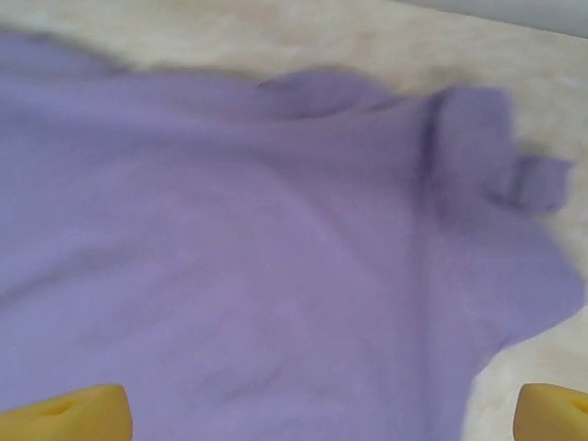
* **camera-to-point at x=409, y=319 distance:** 30.8 centimetres
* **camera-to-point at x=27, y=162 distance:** 33.4 centimetres
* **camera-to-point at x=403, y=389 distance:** 29.3 centimetres
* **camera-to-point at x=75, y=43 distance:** 36.9 centimetres
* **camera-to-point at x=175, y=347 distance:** 29.6 centimetres
